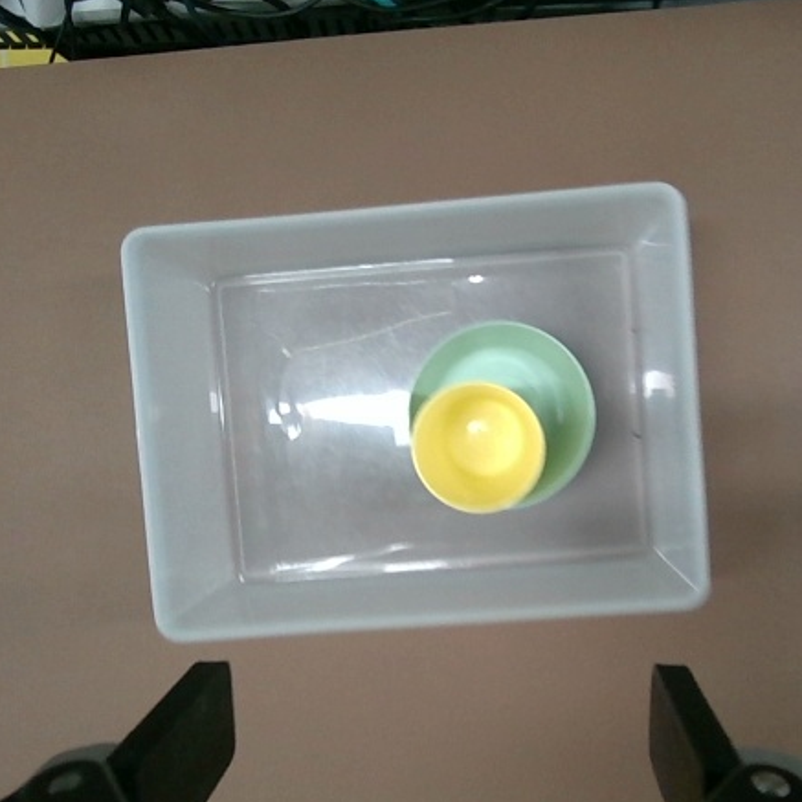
1. Not the length, the width: how wide is the box seen at (171, 434)? Reply in plain English.
Measured across, the box seen at (171, 434) comes to 32.6 centimetres.
2. How far off is the bowl seen at (568, 393) from the cup seen at (476, 448)? Reply in plain English.
Measured point to point, the cup seen at (476, 448) and the bowl seen at (568, 393) are 9.1 centimetres apart.
3. What is the depth value of the box seen at (171, 434)? Reply in plain English.
The estimated depth of the box seen at (171, 434) from the camera is 44.3 centimetres.
